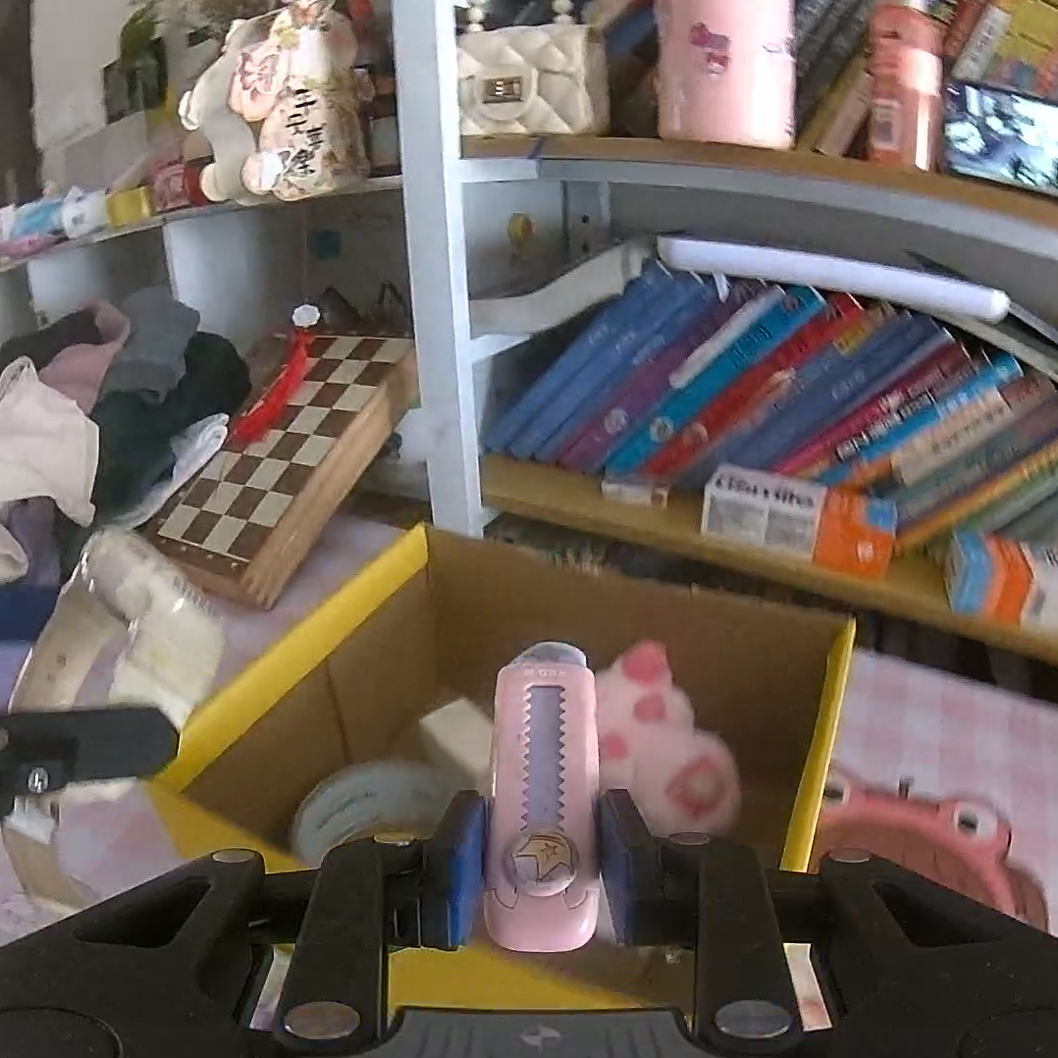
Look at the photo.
To bring the yellow-rimmed brown box near (432, 619) to the wooden chessboard case near (246, 521), is the motion to the right or to the left in the image?
A) left
B) right
=> A)
Okay, so there's the wooden chessboard case near (246, 521). Is the pink case near (541, 849) closer to the camera than that, or farther?
A) closer
B) farther
=> A)
In this wrist-camera image, is the pink case near (541, 849) farther from the camera than the yellow-rimmed brown box near (432, 619) or closer to it?
A) closer
B) farther
=> A)
The yellow-rimmed brown box near (432, 619) stays where it is. Does the pink case near (541, 849) need to move up or down in the image to get there?
A) up
B) down
=> A)
For the pink case near (541, 849), the stationary target, which direction must the wooden chessboard case near (246, 521) be moved horizontally in the image?
A) left
B) right
=> B)
In this gripper camera view, is the pink case near (541, 849) too wide to fit between fingers that open to 3.5 cm?
A) No
B) Yes
=> A)
